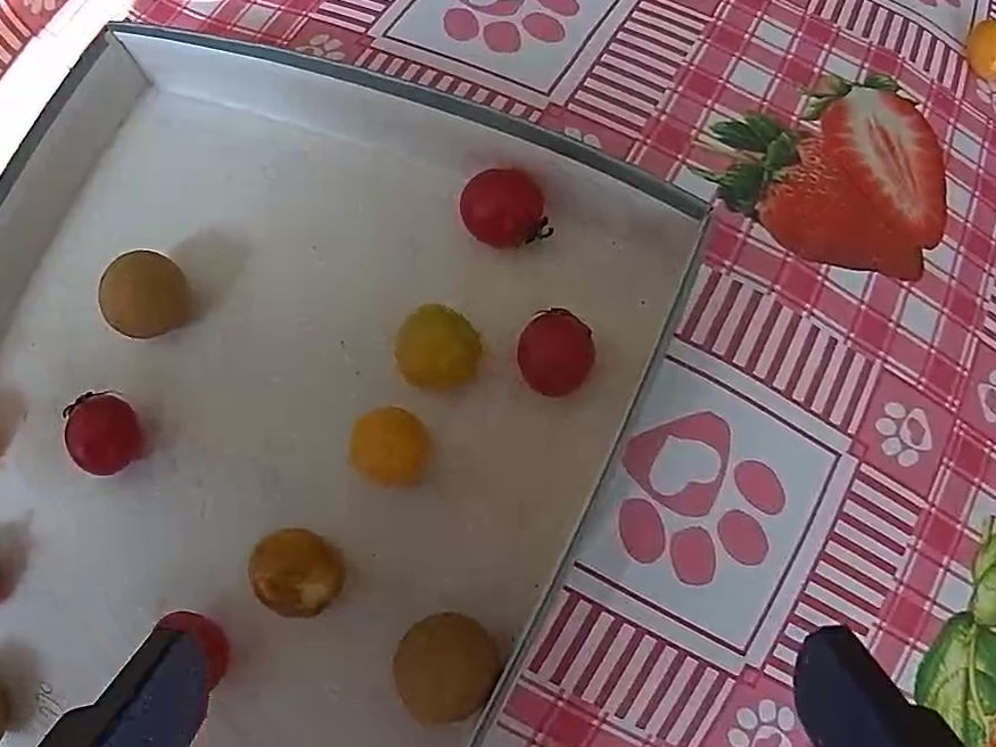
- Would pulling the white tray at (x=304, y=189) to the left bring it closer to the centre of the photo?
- No.
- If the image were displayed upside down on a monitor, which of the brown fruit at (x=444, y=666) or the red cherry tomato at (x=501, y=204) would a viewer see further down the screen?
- The red cherry tomato.
